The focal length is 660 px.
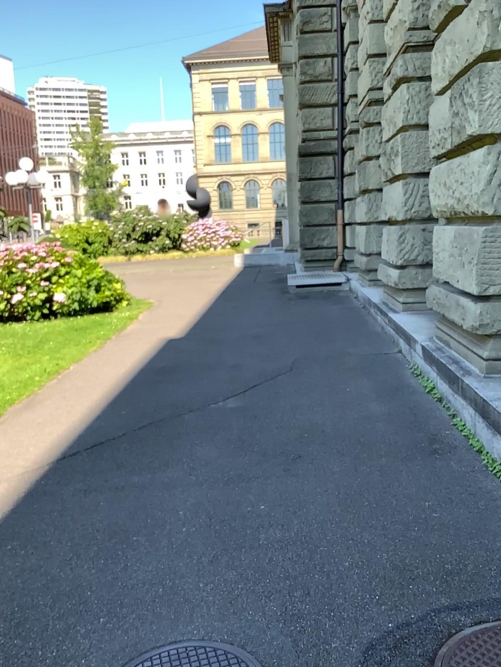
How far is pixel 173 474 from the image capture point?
4.00 m

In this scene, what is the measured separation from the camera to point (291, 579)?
110 inches

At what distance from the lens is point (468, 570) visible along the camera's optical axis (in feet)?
9.07

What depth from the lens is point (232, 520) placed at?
3361 millimetres

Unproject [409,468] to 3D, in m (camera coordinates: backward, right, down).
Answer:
(-3.87, 0.92, 0.78)

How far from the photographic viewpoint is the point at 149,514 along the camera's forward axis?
11.4 ft

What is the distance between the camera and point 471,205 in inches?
180

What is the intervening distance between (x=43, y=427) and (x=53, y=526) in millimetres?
1695

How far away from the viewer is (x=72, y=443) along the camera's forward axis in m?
4.68

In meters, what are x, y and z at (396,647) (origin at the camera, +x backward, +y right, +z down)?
(-2.30, 0.50, 1.07)

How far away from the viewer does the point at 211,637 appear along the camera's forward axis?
2454mm

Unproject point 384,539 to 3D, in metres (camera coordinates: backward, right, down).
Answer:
(-3.06, 0.61, 0.94)

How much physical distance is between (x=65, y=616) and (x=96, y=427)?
2409mm

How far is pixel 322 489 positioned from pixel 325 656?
1397 mm

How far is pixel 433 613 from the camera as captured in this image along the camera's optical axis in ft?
8.13

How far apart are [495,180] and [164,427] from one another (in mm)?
2844
